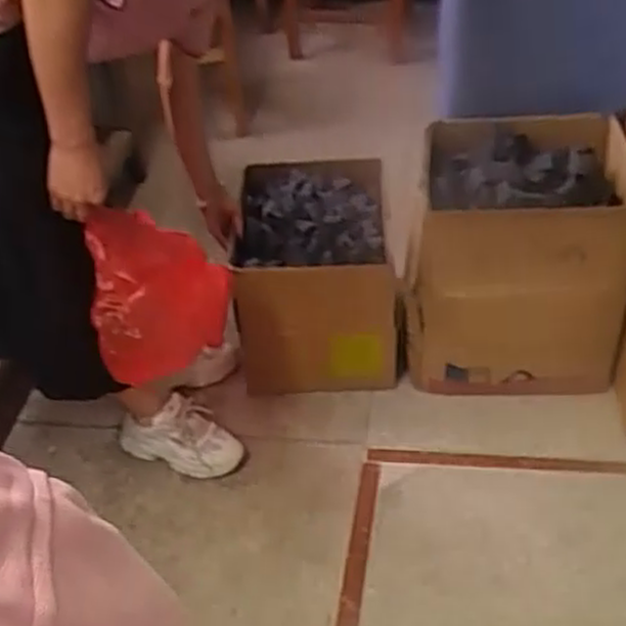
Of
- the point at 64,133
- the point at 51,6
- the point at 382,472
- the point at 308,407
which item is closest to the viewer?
the point at 51,6

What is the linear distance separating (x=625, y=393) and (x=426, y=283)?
1.442 ft

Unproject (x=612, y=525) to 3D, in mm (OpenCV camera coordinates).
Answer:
(524, 372, 1379)

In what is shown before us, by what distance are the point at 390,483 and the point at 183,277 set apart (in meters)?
0.554

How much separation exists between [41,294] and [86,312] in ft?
0.239

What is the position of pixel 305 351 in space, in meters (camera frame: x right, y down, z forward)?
(-0.014, 0.083, 1.717)

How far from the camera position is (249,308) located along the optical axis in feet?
5.485

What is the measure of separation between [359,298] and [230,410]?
0.394m

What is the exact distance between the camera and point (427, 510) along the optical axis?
1477mm

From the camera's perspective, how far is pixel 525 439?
5.447 ft

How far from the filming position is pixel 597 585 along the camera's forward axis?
4.338ft

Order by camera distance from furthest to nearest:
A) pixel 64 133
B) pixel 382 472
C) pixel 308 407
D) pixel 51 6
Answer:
pixel 308 407
pixel 382 472
pixel 64 133
pixel 51 6

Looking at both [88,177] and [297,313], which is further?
[297,313]

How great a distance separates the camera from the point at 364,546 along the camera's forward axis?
1427 millimetres

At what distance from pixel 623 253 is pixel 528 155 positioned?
12.60 inches

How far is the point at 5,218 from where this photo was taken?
1.177 metres

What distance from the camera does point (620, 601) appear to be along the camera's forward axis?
1.293m

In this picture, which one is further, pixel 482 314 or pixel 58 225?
pixel 482 314

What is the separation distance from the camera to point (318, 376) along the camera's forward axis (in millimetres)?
1755

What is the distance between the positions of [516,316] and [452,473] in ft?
1.067

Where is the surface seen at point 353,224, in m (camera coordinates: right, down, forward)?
(0.085, -0.177, 1.669)

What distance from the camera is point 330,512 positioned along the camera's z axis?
147.9 cm

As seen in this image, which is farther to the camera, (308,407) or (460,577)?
(308,407)
